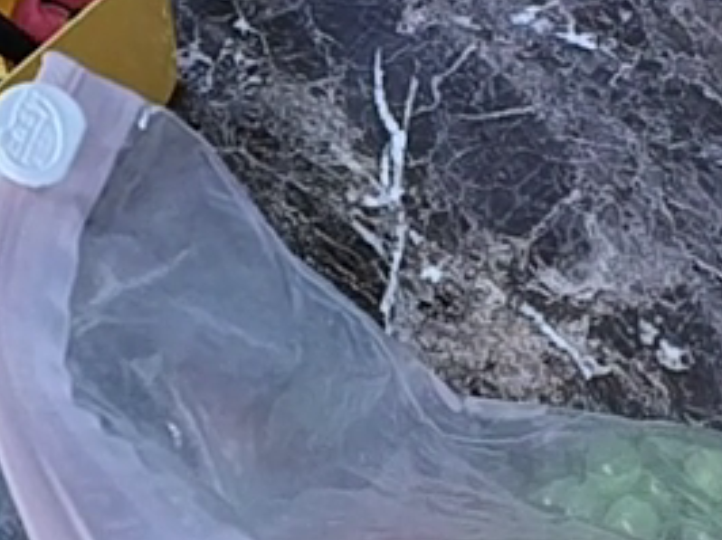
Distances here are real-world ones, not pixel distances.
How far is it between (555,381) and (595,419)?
23 millimetres

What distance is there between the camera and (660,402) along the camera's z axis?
1.226ft

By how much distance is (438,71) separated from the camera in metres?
0.43

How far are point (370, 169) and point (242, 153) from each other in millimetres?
58

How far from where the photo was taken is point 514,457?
358 mm

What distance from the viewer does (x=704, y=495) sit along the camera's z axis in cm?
35.0

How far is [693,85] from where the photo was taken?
42.6cm

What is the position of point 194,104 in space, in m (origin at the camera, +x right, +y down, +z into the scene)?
(-0.078, -0.078, 0.427)

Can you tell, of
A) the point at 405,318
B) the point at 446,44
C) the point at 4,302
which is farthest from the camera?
the point at 446,44

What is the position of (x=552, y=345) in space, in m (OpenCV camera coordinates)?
(0.080, 0.032, 0.383)

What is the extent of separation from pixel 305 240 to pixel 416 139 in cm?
7.0

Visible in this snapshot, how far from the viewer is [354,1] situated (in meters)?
0.45

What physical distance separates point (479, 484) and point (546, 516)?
0.03 m

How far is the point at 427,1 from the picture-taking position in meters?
0.44

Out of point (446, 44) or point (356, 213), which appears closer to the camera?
point (356, 213)

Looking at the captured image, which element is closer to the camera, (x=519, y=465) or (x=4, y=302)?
(x=4, y=302)

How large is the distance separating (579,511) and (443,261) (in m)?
0.12

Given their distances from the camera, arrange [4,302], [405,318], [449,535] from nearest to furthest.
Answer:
1. [4,302]
2. [449,535]
3. [405,318]

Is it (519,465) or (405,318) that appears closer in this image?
(519,465)

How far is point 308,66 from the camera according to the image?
0.43 meters

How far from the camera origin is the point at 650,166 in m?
0.41

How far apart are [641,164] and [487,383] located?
12.5 centimetres

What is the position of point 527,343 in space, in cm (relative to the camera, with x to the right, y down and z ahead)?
(7.0, 3.1, 38.4)
